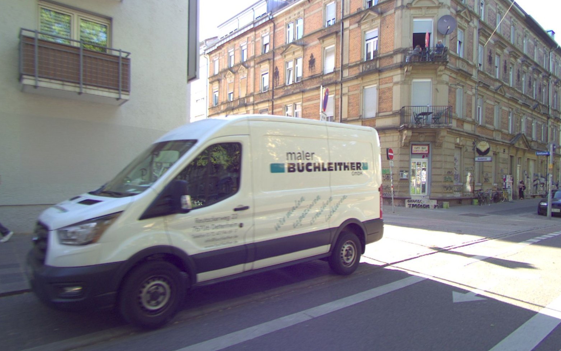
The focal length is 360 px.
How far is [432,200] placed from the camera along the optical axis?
835 inches

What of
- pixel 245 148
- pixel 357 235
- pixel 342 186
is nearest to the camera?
pixel 245 148

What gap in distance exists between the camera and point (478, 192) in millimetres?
25125

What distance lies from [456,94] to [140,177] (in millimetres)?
22878

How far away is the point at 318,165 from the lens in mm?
5396

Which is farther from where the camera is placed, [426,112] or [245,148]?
[426,112]

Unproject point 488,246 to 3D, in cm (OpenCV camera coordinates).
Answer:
(499, 165, 860)

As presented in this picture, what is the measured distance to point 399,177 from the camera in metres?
21.7

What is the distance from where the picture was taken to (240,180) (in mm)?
4482

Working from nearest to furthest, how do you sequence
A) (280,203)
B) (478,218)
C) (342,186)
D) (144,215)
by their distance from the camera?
1. (144,215)
2. (280,203)
3. (342,186)
4. (478,218)

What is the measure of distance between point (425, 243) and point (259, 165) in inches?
233

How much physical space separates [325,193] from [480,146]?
22335 mm

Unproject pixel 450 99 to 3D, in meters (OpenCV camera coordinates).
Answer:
(10.29, -4.45, 21.81)

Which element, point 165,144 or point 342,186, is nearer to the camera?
point 165,144

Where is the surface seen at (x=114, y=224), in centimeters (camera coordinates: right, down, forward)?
(-168, 48, 357)

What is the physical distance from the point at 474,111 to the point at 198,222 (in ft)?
81.4

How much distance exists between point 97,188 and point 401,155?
63.8ft

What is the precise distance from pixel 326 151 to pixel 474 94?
22621mm

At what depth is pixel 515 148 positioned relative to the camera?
30.0m

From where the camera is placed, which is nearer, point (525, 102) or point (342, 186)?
point (342, 186)

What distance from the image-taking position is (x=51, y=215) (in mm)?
3727

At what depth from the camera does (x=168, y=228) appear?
12.8ft

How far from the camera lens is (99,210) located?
11.6ft
